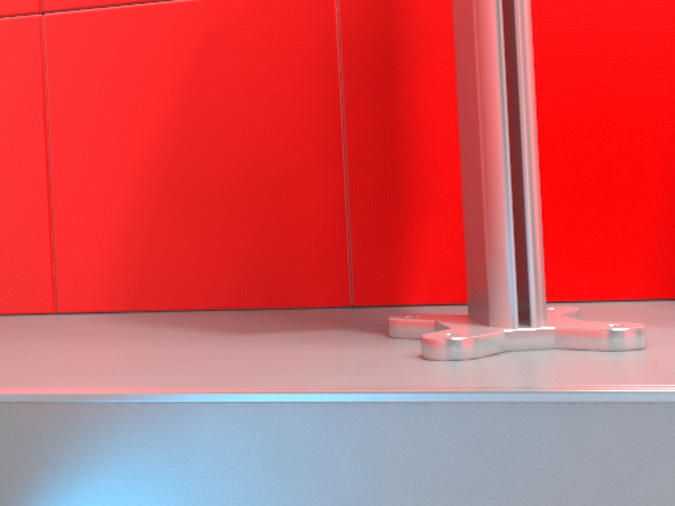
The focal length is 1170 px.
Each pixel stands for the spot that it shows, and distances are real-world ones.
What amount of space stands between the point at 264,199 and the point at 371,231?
18 cm

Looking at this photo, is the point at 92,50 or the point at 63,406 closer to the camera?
the point at 63,406

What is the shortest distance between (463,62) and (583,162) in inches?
18.5

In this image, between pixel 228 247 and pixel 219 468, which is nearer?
pixel 219 468

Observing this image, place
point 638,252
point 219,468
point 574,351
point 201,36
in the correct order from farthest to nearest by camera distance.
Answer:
point 201,36 > point 638,252 > point 574,351 > point 219,468

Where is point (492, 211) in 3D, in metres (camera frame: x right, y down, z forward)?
(0.16, -0.04, 1.25)

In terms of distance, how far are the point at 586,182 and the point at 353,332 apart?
47cm

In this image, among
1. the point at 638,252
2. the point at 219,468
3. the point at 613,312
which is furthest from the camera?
the point at 638,252

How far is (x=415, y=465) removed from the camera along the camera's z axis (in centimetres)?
99

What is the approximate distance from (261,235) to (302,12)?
353 mm

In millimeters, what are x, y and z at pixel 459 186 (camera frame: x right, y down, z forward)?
(181, -100, 1759)

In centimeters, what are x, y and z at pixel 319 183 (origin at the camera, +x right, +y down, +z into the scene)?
(-3, -11, 181)

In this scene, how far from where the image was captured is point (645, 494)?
0.95 m

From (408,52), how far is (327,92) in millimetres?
138

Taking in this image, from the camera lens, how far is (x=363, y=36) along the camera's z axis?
1.78m

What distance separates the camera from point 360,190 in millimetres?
1793

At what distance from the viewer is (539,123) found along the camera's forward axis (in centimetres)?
173

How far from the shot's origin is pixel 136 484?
105cm

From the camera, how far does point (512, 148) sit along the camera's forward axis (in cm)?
127

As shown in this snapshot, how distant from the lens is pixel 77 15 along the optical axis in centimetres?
188

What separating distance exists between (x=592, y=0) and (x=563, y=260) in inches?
14.9

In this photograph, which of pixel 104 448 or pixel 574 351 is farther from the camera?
pixel 574 351

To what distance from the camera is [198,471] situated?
1032mm
